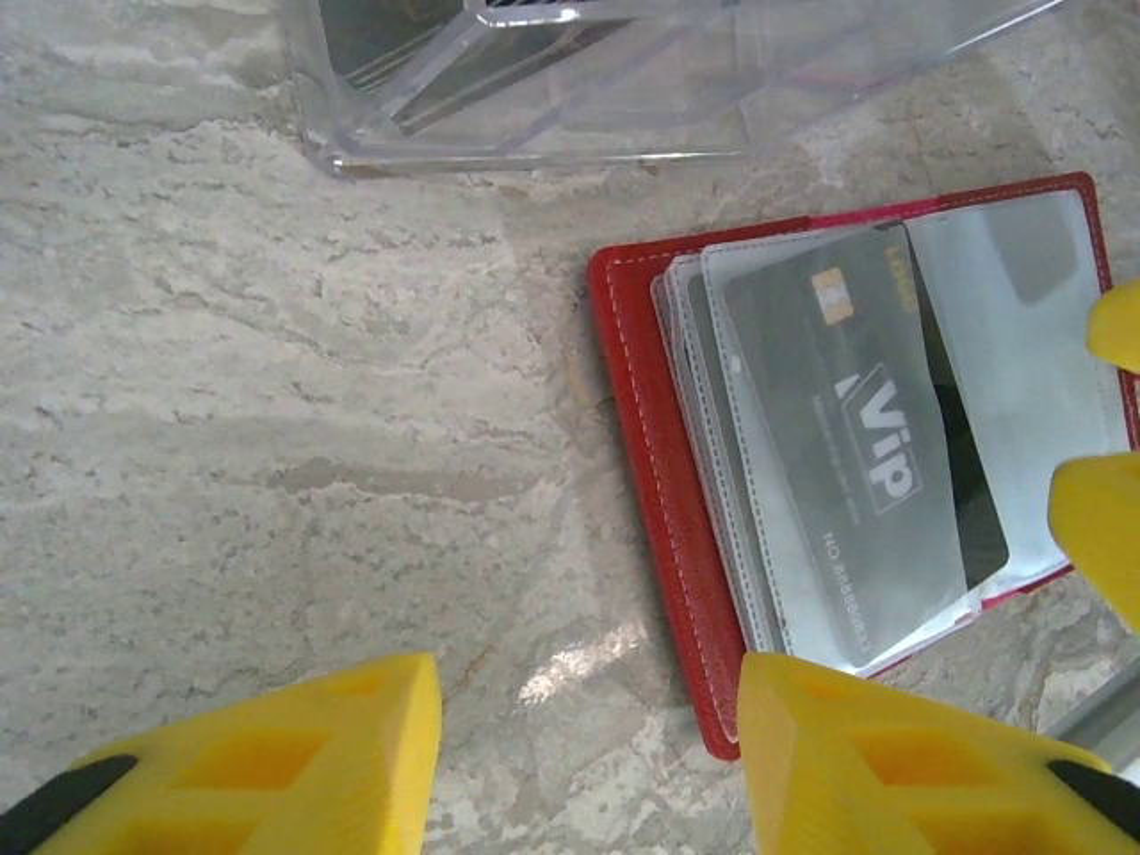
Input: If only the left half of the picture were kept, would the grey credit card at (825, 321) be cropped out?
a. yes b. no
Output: a
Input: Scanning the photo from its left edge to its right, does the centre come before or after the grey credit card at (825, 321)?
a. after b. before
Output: b
